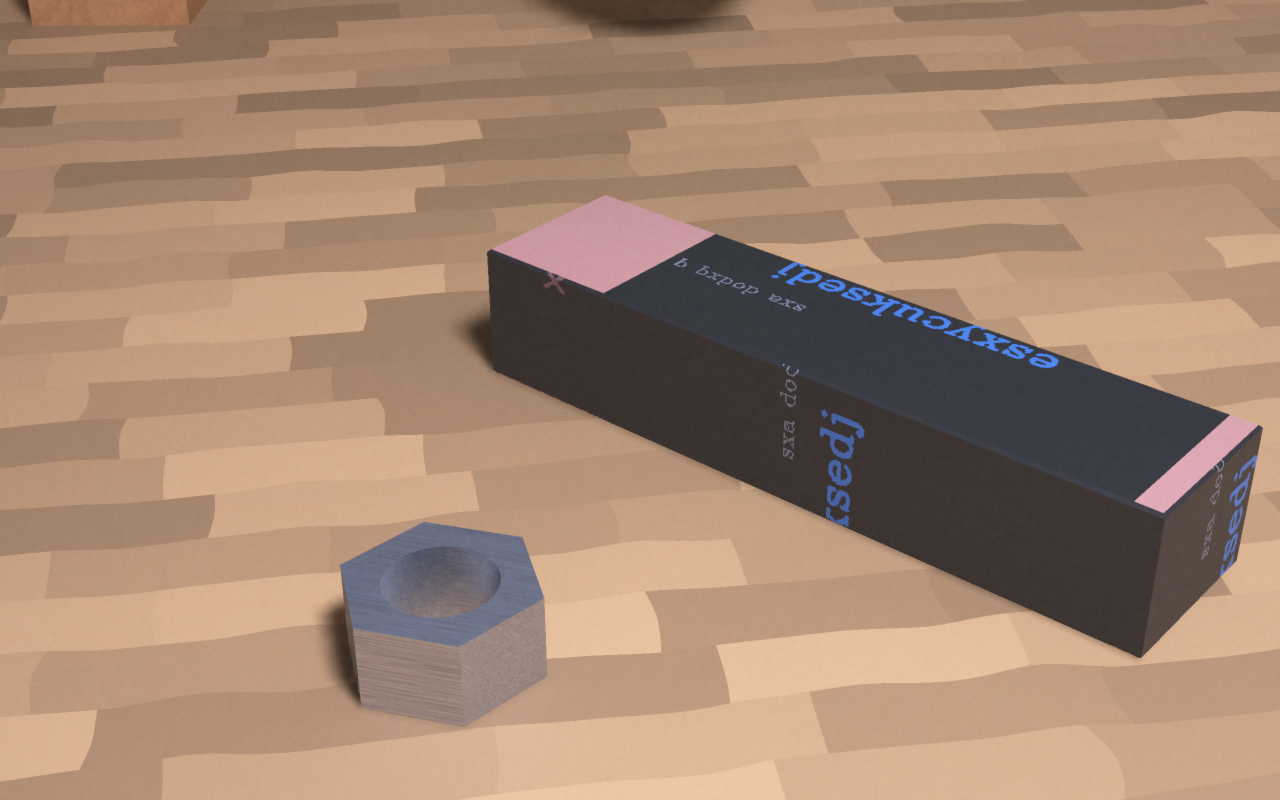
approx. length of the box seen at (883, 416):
195 mm
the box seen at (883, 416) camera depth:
399 mm
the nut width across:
39 mm
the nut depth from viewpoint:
352 mm
